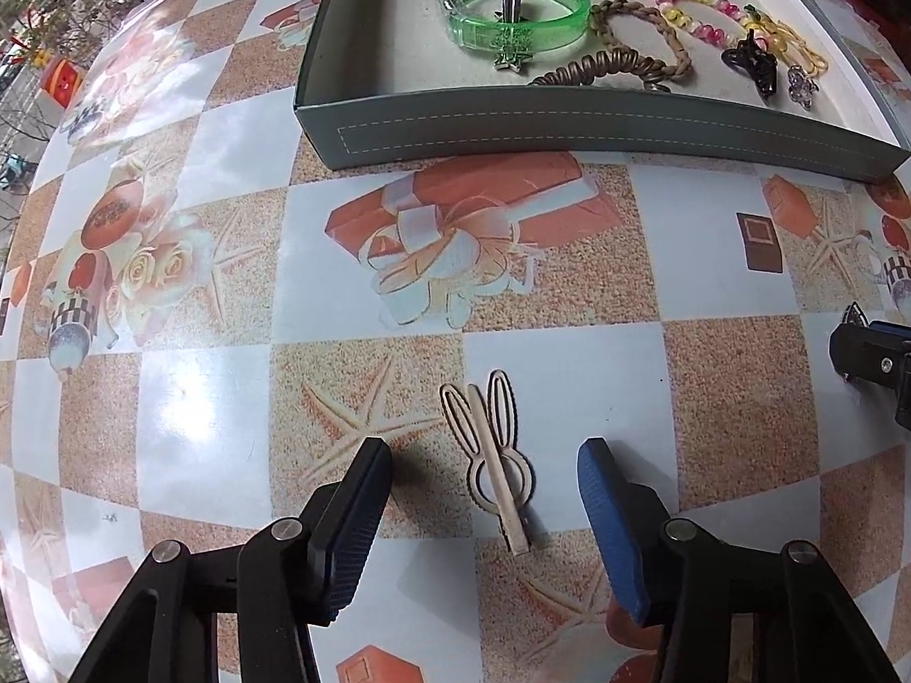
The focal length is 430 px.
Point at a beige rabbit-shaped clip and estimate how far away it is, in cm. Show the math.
Location: (485, 433)
Opposite edges: (468, 472), (524, 457)
Apparent size = √((524 − 468)² + (472 − 457)²) = 58 px
True size ≈ 1.7 cm
Depth = focal length × true size / apparent size = 430 × 1.7 / 58 = 12.6 cm
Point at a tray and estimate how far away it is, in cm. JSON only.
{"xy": [400, 55], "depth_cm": 16.2}
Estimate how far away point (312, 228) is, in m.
0.144
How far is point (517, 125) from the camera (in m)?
0.134
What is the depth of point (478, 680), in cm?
10.6
